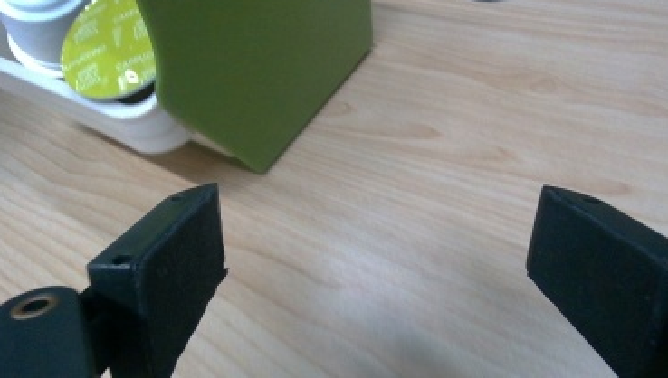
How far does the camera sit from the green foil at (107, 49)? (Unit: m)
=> 0.138 m
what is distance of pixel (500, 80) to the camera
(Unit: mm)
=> 217 mm
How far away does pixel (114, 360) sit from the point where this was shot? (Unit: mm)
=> 62 mm
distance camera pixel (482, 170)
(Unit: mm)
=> 178 mm
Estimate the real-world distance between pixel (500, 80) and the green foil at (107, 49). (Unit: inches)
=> 7.5 in
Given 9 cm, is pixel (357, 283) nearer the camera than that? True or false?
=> False
